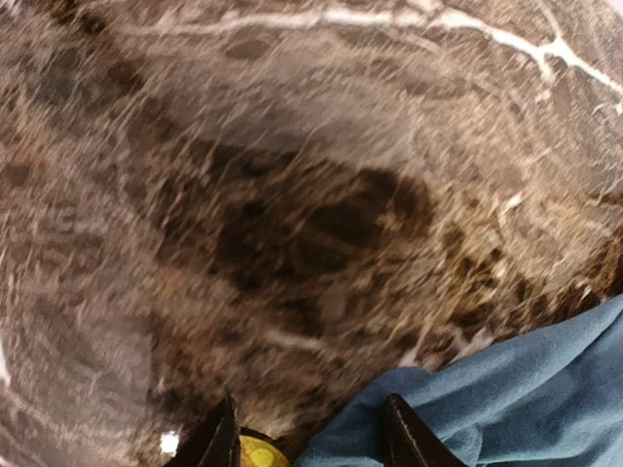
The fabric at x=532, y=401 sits 0.093 metres from the gripper's fingertips.
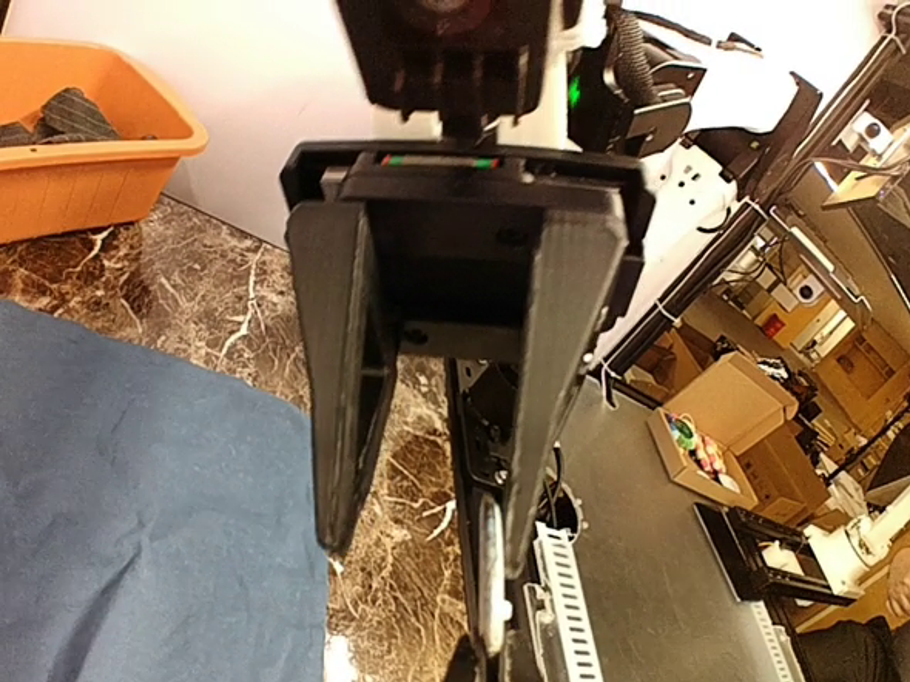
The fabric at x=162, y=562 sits 0.245 metres from the gripper's fingertips.
